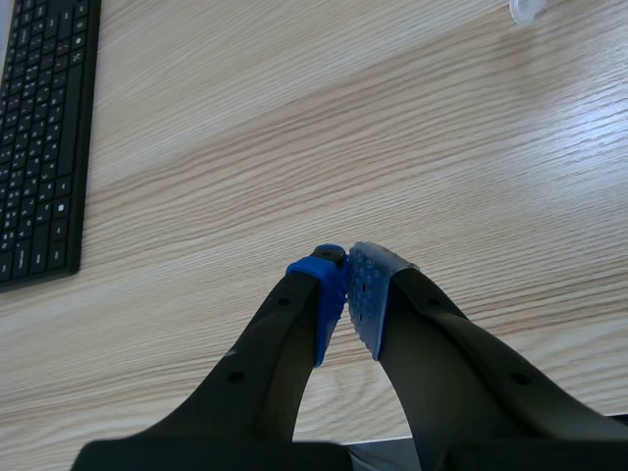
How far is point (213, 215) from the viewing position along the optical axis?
251mm

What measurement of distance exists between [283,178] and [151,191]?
11.0 cm

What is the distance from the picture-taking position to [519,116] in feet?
0.611

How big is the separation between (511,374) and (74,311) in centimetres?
30.8

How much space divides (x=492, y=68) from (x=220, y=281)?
0.630 ft

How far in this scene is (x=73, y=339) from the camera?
0.279 metres

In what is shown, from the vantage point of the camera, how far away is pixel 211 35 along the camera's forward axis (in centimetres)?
29.5

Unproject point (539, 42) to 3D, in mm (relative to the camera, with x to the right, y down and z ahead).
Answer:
(111, -101, 191)

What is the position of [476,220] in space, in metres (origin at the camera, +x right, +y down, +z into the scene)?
(0.076, -0.011, 0.184)

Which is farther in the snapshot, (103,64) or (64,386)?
(103,64)

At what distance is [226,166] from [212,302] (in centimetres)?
9.0

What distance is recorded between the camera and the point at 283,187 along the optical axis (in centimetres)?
23.4

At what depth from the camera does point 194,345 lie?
9.18 inches

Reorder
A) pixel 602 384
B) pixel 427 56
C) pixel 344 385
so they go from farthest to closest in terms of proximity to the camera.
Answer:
pixel 427 56
pixel 344 385
pixel 602 384

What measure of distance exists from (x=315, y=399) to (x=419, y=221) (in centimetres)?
10.4

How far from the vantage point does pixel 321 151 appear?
0.751 ft

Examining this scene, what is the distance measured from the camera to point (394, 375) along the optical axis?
0.336ft

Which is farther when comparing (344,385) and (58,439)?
(58,439)

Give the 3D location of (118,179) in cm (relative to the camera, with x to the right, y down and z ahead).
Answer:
(-15.5, -5.1, 30.0)

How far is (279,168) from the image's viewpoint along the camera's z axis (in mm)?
238

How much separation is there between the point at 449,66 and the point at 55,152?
12.36 inches

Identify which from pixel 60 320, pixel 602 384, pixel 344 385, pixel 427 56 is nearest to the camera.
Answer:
pixel 602 384

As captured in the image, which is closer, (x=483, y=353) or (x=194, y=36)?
(x=483, y=353)
